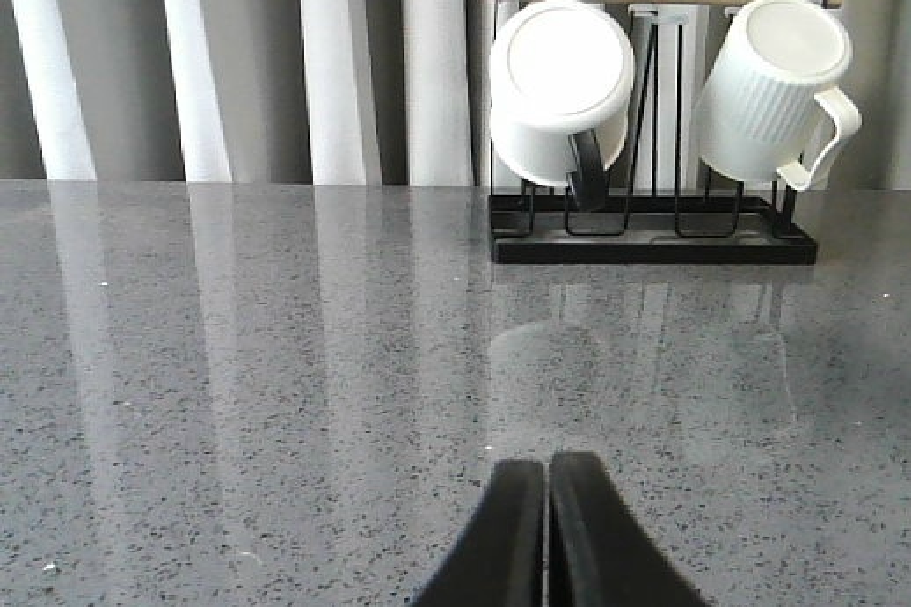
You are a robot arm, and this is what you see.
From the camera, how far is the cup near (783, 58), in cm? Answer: 51.8
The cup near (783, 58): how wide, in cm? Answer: 9.6
